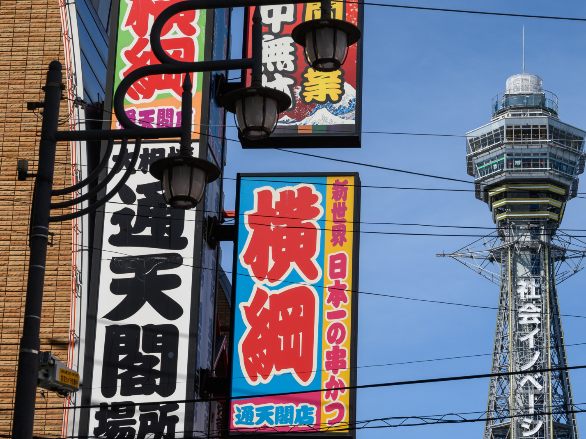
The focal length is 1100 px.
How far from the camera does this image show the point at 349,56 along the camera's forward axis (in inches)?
1038

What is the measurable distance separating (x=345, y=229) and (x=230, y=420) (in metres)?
5.15

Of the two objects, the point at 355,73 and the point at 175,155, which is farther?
the point at 355,73

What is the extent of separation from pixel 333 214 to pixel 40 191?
586 inches

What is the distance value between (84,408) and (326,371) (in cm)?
537

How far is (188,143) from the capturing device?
37.1 feet

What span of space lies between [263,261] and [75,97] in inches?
236

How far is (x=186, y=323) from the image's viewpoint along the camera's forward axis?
24.6 meters

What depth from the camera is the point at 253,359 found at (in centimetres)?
2529

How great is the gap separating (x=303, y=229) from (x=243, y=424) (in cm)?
476

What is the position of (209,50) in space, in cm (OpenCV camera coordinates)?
(-198, -403, 2635)

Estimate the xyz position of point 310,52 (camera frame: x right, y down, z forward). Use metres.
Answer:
(0.18, -1.71, 11.26)

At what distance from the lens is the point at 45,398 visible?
24868mm

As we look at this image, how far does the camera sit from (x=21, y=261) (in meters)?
25.9

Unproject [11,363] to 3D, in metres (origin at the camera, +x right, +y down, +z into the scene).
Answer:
(-6.35, 3.26, 25.05)

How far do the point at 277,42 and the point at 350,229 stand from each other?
4960mm

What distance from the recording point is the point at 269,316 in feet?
84.2

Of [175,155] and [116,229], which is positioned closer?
[175,155]

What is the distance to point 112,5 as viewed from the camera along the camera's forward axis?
89.3ft

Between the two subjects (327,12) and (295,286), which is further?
(295,286)

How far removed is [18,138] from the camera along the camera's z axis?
26.7m
